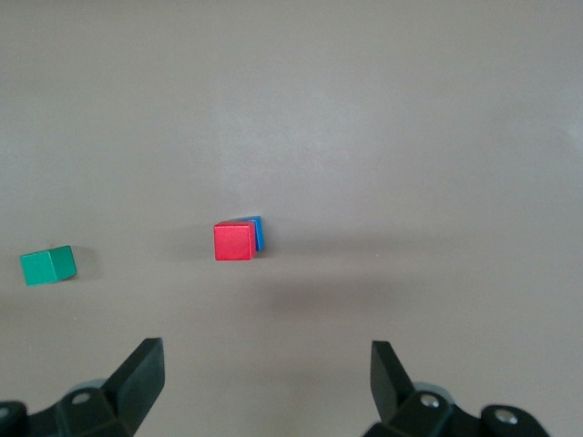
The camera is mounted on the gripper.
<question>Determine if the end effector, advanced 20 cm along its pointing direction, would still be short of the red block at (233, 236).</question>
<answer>Yes</answer>
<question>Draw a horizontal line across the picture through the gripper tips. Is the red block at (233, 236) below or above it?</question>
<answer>Above</answer>
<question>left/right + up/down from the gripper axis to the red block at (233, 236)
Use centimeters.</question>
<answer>Left: 6.6 cm; up: 0.2 cm</answer>
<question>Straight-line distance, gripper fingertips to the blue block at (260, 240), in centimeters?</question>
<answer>Approx. 37.9 cm</answer>
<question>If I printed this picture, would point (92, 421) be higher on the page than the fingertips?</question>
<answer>No</answer>
